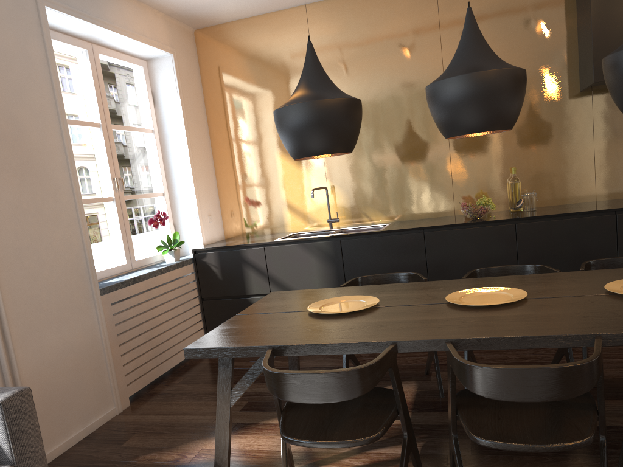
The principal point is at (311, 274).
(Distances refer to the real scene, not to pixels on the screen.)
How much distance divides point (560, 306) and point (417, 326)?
23.5 inches

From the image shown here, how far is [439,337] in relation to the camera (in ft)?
6.50

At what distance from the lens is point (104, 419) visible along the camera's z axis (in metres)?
3.33

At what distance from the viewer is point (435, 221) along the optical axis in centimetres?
427

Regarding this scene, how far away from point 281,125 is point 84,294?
66.7 inches

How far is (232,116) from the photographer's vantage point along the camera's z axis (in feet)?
16.1

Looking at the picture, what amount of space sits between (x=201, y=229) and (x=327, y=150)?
253 centimetres

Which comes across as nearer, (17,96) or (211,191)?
(17,96)

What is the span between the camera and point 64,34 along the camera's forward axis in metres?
3.60

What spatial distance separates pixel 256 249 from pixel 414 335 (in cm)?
247

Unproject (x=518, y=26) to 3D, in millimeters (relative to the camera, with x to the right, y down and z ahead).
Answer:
(1591, -1902, 4133)

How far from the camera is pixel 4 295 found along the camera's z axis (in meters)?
2.70

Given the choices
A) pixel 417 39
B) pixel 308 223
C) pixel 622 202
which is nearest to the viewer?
pixel 622 202

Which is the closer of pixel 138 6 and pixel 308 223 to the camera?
pixel 138 6

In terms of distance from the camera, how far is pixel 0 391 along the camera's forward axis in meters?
2.08

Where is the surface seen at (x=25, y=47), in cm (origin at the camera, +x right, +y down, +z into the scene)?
(-157, -125, 295)

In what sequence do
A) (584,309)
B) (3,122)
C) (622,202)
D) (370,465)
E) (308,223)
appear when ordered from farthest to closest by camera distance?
(308,223)
(622,202)
(3,122)
(370,465)
(584,309)

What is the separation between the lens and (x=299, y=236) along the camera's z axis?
15.5ft

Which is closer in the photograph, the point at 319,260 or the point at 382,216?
the point at 319,260

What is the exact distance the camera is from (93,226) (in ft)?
150

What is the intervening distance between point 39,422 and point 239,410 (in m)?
1.09

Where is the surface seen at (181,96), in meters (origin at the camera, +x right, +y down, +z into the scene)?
(-1.09, -1.49, 4.52)

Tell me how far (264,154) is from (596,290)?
10.6ft
